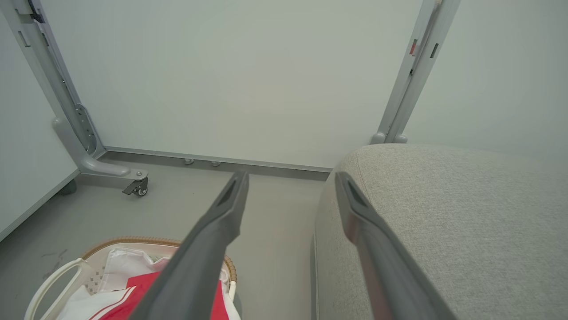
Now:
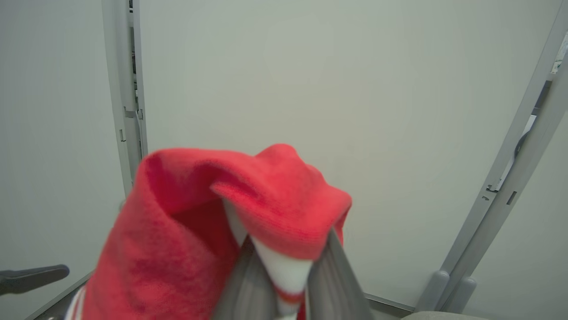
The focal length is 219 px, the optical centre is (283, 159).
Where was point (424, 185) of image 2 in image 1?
[359, 50]
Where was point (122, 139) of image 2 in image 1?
[26, 44]
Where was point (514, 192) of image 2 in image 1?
[437, 44]
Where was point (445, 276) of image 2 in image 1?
[382, 136]
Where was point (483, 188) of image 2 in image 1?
[410, 43]
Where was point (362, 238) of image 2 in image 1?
[310, 116]
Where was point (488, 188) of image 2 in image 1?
[414, 43]
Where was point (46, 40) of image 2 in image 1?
out of view
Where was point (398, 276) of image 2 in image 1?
[343, 146]
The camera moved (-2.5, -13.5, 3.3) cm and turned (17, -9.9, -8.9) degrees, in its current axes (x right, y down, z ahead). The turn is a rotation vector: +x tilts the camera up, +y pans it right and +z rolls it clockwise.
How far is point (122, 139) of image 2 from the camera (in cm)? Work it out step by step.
In image 1: (26, 44)
Lens distortion: too large to triangulate
Depth ≈ 60.9 cm
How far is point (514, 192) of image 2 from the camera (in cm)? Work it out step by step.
In image 1: (437, 44)
Lens distortion: too large to triangulate
Depth ≈ 47.7 cm
